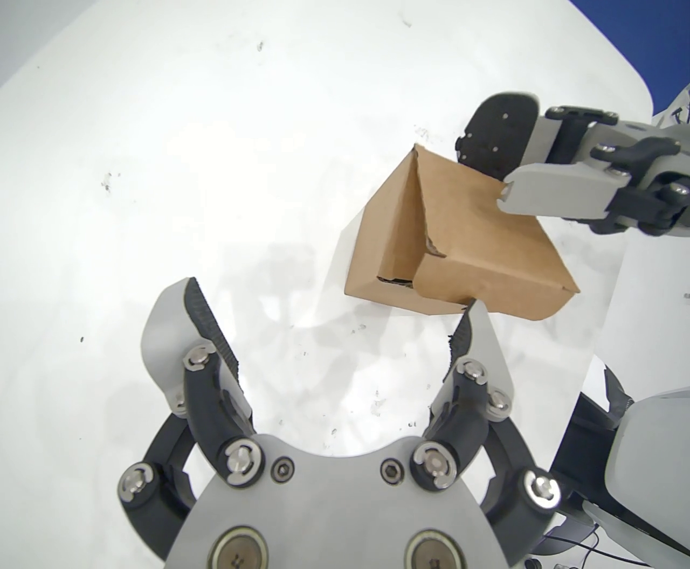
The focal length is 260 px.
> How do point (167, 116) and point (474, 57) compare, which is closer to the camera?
Point (167, 116).
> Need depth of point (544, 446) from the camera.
Approx. 23.7 cm.
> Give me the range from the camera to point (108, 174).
Approx. 18.2 cm.
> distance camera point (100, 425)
Approx. 16.5 cm.
